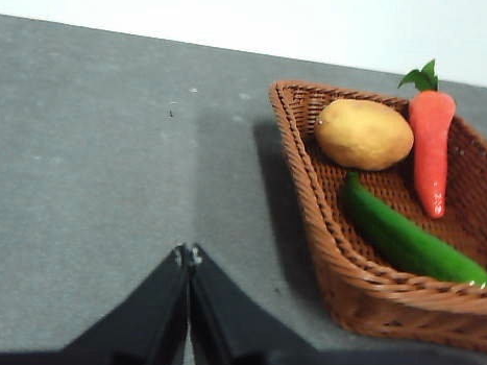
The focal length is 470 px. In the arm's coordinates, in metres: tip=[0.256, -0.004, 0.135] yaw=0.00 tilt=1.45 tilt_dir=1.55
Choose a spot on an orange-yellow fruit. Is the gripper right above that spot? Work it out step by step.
Orange-yellow fruit: pixel (364, 135)
Where the gripper would land: below the image
Offset right in the image ~ 0.160 m
Offset up in the image ~ 0.264 m
Image right, in the arm's axes = (cos(yaw), sin(yaw)) = (cos(0.00), sin(0.00)) = (1.000, 0.000)
Image up, in the arm's axes = (-sin(yaw), cos(yaw)) = (0.000, 1.000)
Move = offset right * image right + offset up * image up = 0.160 * (1.000, 0.000) + 0.264 * (0.000, 1.000) = (0.160, 0.264) m
Target = tip + move = (0.256, -0.004) + (0.160, 0.264) = (0.416, 0.260) m
Distance to move = sqrt(0.160**2 + 0.264**2) = 0.309 m
Lined up (within 0.02 m)? 0.309 >= 0.02, so no
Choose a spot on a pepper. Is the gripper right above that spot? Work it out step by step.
Pepper: pixel (409, 240)
Where the gripper would land: below the image
Offset right in the image ~ 0.161 m
Offset up in the image ~ 0.150 m
Image right, in the arm's axes = (cos(yaw), sin(yaw)) = (cos(0.00), sin(0.00)) = (1.000, 0.000)
Image up, in the arm's axes = (-sin(yaw), cos(yaw)) = (0.000, 1.000)
Move = offset right * image right + offset up * image up = 0.161 * (1.000, 0.000) + 0.150 * (0.000, 1.000) = (0.161, 0.150) m
Target = tip + move = (0.256, -0.004) + (0.161, 0.150) = (0.417, 0.146) m
Distance to move = sqrt(0.161**2 + 0.150**2) = 0.220 m
Lined up (within 0.02 m)? 0.220 >= 0.02, so no
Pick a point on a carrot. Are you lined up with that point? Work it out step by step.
Carrot: pixel (433, 151)
Where the gripper would land: below the image
Offset right in the image ~ 0.225 m
Offset up in the image ~ 0.267 m
Image right, in the arm's axes = (cos(yaw), sin(yaw)) = (cos(0.00), sin(0.00)) = (1.000, 0.000)
Image up, in the arm's axes = (-sin(yaw), cos(yaw)) = (0.000, 1.000)
Move = offset right * image right + offset up * image up = 0.225 * (1.000, 0.000) + 0.267 * (0.000, 1.000) = (0.225, 0.267) m
Target = tip + move = (0.256, -0.004) + (0.225, 0.267) = (0.481, 0.263) m
Distance to move = sqrt(0.225**2 + 0.267**2) = 0.349 m
Lined up (within 0.02 m)? 0.349 >= 0.02, so no
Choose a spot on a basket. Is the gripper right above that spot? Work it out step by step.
Basket: pixel (338, 258)
Where the gripper would land: below the image
Offset right in the image ~ 0.090 m
Offset up in the image ~ 0.093 m
Image right, in the arm's axes = (cos(yaw), sin(yaw)) = (cos(0.00), sin(0.00)) = (1.000, 0.000)
Image up, in the arm's axes = (-sin(yaw), cos(yaw)) = (0.000, 1.000)
Move = offset right * image right + offset up * image up = 0.090 * (1.000, 0.000) + 0.093 * (0.000, 1.000) = (0.090, 0.093) m
Target = tip + move = (0.256, -0.004) + (0.090, 0.093) = (0.346, 0.089) m
Distance to move = sqrt(0.090**2 + 0.093**2) = 0.129 m
Lined up (within 0.02 m)? 0.129 >= 0.02, so no
